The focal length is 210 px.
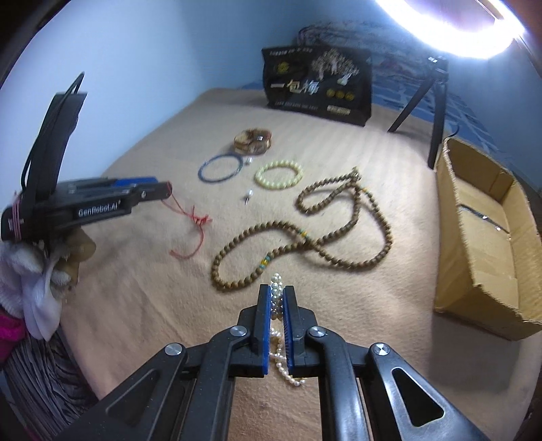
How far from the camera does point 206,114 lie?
46.1 centimetres

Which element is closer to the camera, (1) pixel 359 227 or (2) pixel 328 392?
(2) pixel 328 392

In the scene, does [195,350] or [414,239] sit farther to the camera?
[414,239]

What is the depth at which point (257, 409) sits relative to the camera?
0.123m

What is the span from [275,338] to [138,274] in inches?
6.99

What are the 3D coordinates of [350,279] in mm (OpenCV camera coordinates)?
(71, 39, 178)

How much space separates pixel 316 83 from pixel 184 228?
37.2 cm

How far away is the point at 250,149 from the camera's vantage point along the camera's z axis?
307 mm

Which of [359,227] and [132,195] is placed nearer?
[132,195]

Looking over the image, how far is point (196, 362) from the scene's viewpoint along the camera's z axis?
6.4 cm

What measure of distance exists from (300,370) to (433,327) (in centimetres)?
15.8

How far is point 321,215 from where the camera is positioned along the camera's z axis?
0.734ft

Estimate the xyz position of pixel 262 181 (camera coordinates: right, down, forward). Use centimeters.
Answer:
(-1.3, -7.0, 26.6)

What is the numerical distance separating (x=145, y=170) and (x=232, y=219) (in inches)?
10.06

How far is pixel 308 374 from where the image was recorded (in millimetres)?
66

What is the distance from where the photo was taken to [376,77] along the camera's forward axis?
0.677 metres

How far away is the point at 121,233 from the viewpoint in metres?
0.255

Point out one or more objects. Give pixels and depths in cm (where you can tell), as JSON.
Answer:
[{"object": "pearl necklace", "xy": [278, 343]}, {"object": "bed", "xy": [142, 292], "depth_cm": 19.6}]
